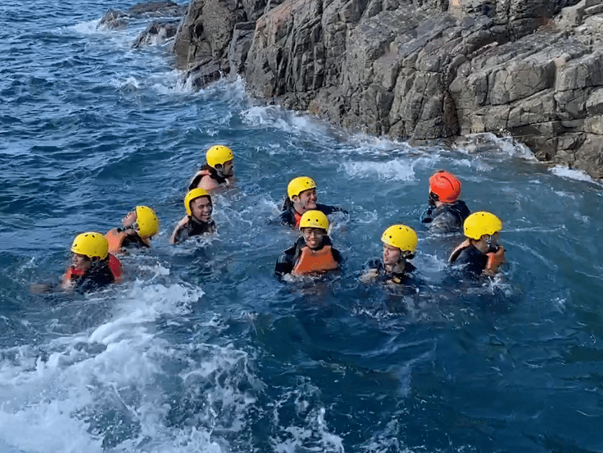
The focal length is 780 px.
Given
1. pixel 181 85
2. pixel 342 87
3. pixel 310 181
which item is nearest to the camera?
pixel 310 181

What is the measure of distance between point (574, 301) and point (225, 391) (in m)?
5.53

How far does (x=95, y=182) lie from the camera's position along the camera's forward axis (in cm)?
1706

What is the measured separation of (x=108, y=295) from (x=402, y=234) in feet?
14.9

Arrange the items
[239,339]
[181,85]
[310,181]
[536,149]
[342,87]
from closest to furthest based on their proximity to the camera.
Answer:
[239,339] → [310,181] → [536,149] → [342,87] → [181,85]

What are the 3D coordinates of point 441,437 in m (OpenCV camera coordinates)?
(1.66, 2.50, 9.23)

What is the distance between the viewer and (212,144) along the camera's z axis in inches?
756

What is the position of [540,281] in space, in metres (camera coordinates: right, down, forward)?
(3.79, 0.87, 12.38)

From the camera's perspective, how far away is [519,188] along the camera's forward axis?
1566cm

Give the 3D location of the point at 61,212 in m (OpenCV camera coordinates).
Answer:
(-4.78, -0.27, 15.55)

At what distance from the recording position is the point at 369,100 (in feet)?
61.1

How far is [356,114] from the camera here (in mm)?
19093

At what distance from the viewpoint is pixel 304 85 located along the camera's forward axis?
20.7 metres

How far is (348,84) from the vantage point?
1937 centimetres

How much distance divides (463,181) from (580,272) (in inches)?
159

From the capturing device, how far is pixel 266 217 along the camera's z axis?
599 inches

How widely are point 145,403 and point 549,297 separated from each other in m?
6.24

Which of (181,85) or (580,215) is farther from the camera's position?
(181,85)

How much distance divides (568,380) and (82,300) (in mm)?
7003

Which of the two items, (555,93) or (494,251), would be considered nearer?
(494,251)

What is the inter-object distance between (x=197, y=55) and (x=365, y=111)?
8.63 metres

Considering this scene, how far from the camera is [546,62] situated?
16.3m

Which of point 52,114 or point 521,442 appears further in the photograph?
point 52,114
